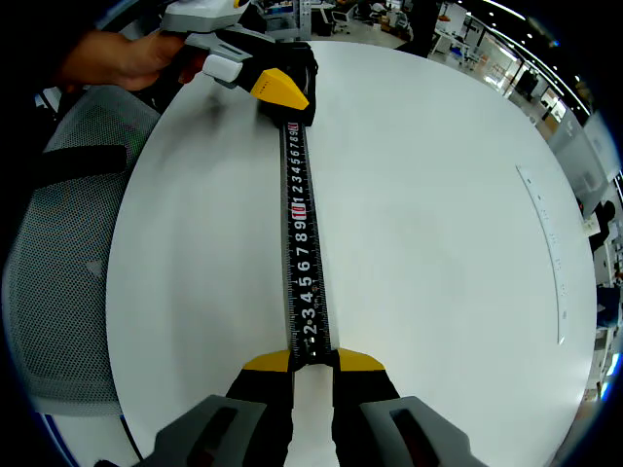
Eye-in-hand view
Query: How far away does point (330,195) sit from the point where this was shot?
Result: Around 0.169 meters.
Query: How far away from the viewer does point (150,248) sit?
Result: Around 0.155 meters.
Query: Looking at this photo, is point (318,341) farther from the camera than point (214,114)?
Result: No.
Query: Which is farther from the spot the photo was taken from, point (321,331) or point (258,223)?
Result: Point (258,223).
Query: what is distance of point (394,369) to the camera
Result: Around 0.129 meters.
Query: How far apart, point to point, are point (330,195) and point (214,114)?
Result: Around 0.202 meters.
